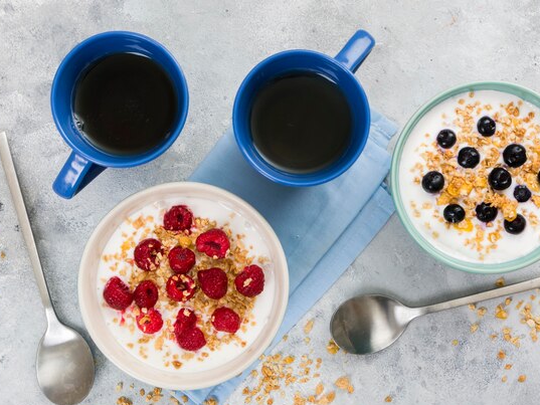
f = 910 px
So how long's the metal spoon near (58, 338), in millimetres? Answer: It measures roughly 202mm.
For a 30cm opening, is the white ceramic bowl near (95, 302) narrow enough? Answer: yes
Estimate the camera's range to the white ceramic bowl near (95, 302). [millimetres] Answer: The depth is 603mm.
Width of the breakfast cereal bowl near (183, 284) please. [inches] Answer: 5.5in wide.
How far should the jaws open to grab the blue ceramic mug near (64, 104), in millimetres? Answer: Maybe 86mm.
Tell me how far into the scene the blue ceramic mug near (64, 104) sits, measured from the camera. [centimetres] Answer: Looks like 59.3cm.
